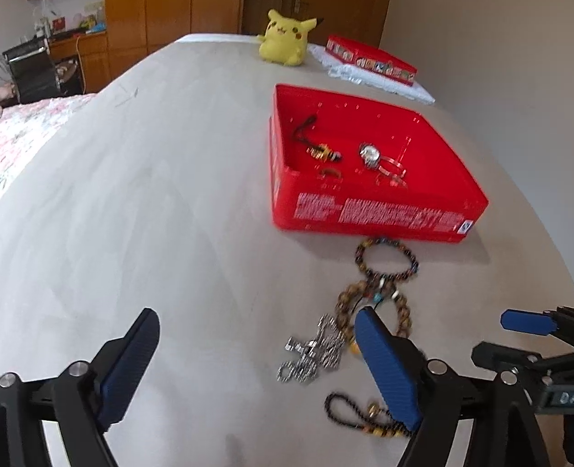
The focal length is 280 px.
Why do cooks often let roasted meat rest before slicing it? Resting helps the meat keep more of its juices when it is cut.
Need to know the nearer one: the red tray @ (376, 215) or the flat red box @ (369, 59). the red tray
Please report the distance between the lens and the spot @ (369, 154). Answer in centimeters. 38 cm
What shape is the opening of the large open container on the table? It is roughly rectangular.
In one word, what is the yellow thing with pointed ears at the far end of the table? Toy
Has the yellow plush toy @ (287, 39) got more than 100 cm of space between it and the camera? no
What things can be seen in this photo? There is a table with an open red box, several pieces of beaded and corded jewelry, a yellow toy figure, another red box at the back, and black gripper fingers.
